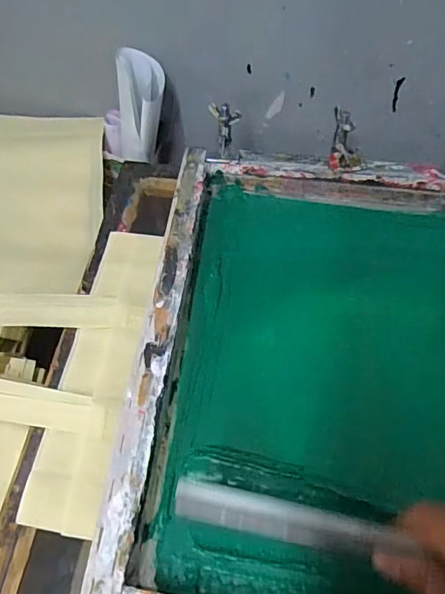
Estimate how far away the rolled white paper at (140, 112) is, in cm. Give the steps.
Edges: (138, 50), (145, 162)
Actual size ≈ 14.5 cm
Apparent size = √((145 − 138)² + (162 − 50)²) = 112 px
Focal length ≈ 500 px
Depth = focal length × actual size ÷ apparent size = 500 × 14.5 ÷ 112 = 64.7 cm
